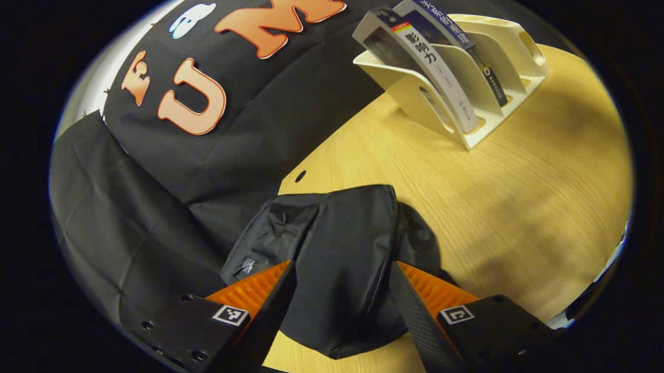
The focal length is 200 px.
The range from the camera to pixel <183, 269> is sixty-two centimetres.
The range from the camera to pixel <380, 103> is fifty-seven centimetres.
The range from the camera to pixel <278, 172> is eighty-four centimetres.
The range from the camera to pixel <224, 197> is eighty-nine centimetres.
